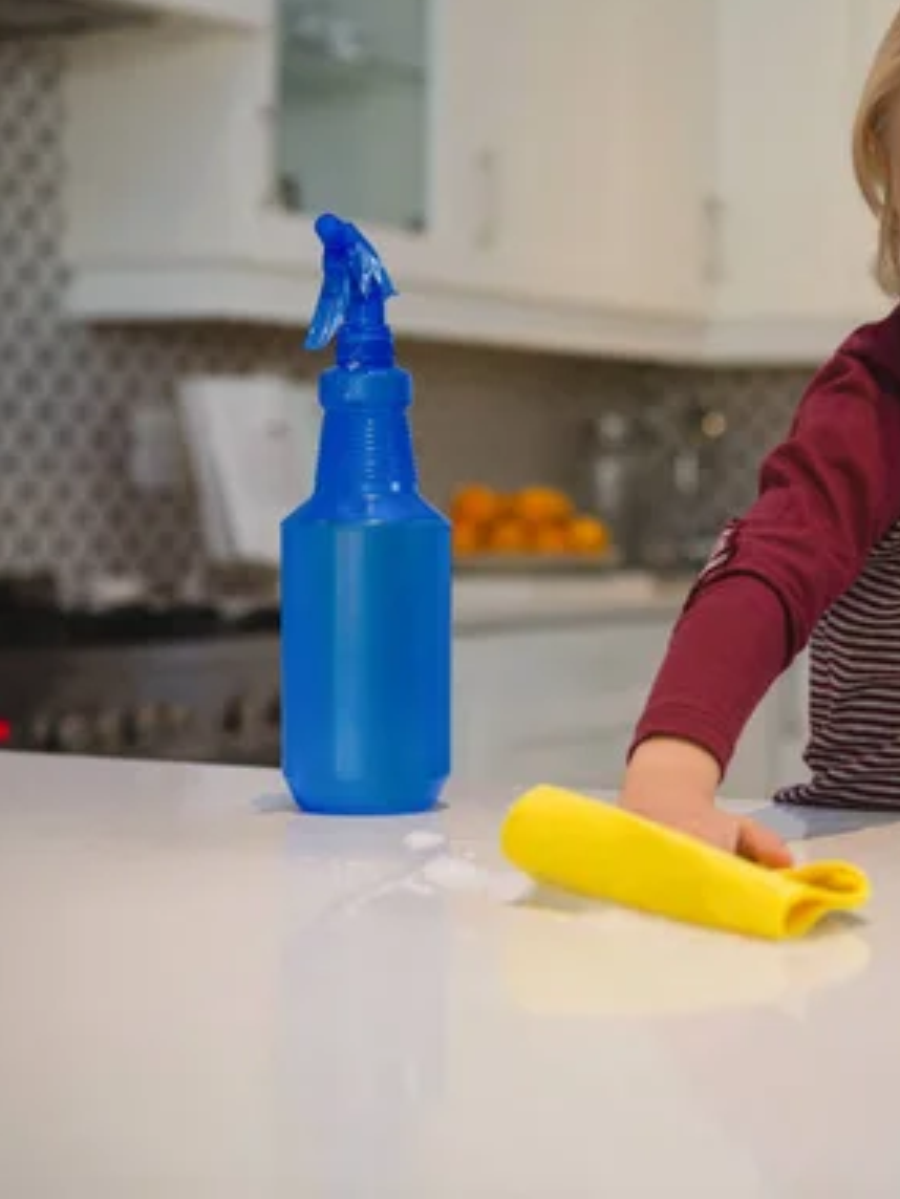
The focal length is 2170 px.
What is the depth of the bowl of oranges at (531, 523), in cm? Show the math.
Endpoints: (449, 524), (607, 526)
True span ≈ 25.8 cm
Span in pixels = sqrt((607 - 449)^2 + (526 - 524)^2) = 158 px
Distance from the camera = focal length * true span / span in pixels = 2170 * 25.8 / 158 = 354.3 cm
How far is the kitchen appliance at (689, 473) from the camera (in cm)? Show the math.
Endpoints: (689, 395), (676, 571)
True span ≈ 34.1 cm
Span in pixels = sqrt((689 - 676)^2 + (571 - 395)^2) = 176 px
Distance from the camera = focal length * true span / span in pixels = 2170 * 34.1 / 176 = 420.4 cm
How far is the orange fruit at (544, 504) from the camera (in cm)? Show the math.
Endpoints: (513, 504), (574, 504)
True span ≈ 10.1 cm
Span in pixels = 574 - 513 = 61 px
Distance from the camera = focal length * true span / span in pixels = 2170 * 10.1 / 61 = 359.3 cm
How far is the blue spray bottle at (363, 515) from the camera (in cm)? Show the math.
Endpoints: (348, 220), (344, 814)
True span ≈ 26.1 cm
Span in pixels = sqrt((348 - 344)^2 + (814 - 220)^2) = 594 px
Distance from the camera = focal length * true span / span in pixels = 2170 * 26.1 / 594 = 95.3 cm
